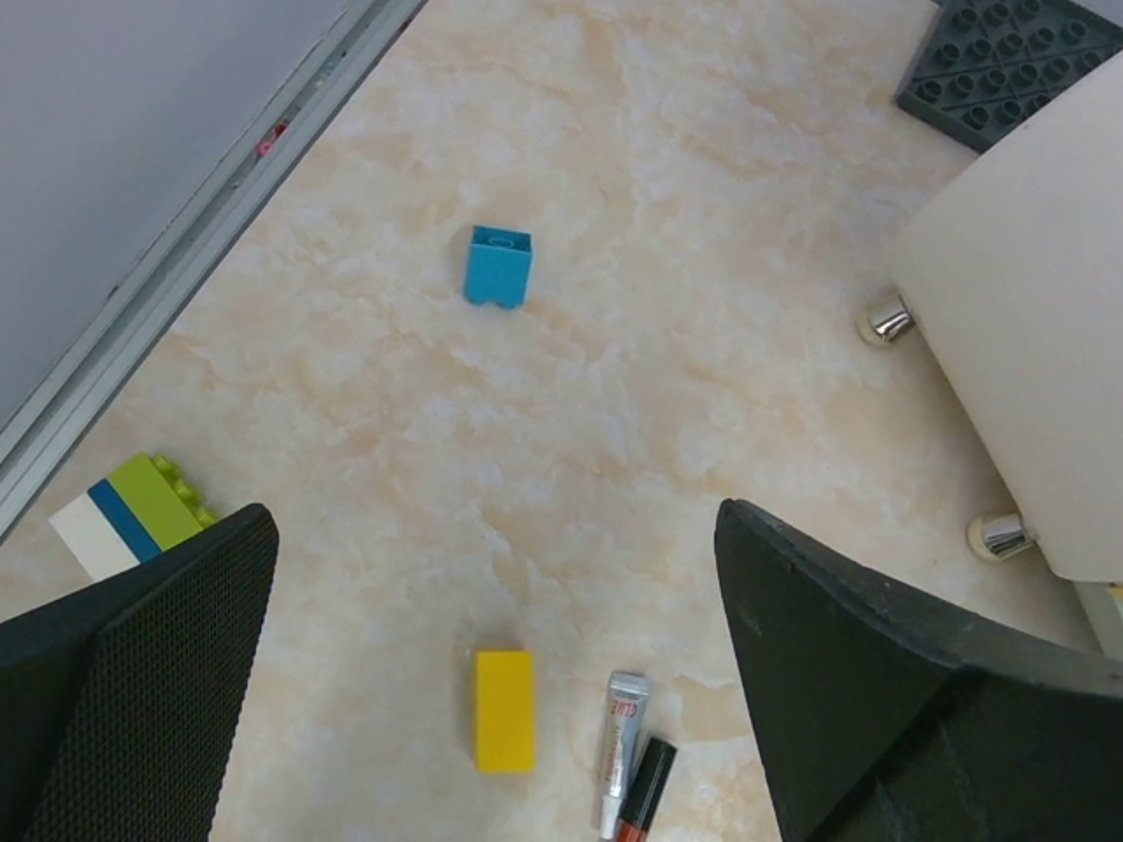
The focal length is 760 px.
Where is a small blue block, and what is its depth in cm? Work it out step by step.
Pixel: (500, 255)
Endpoints: (493, 303), (503, 230)
Size in the image = sqrt((503 - 493)**2 + (303 - 230)**2) = 74 px
Real size ~ 3.8 cm
Distance from the camera = focal length * real size / size in the image = 760 * 3.8 / 74 = 39.0 cm
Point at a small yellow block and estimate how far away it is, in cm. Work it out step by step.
Pixel: (506, 667)
Endpoints: (505, 651), (505, 772)
Size in the image = 772 - 651 = 121 px
Real size ~ 5.0 cm
Distance from the camera = focal length * real size / size in the image = 760 * 5.0 / 121 = 31.4 cm
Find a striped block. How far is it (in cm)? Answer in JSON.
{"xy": [139, 513], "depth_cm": 32.7}
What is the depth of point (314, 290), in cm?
39.3
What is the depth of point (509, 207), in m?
0.416
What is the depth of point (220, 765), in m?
0.119
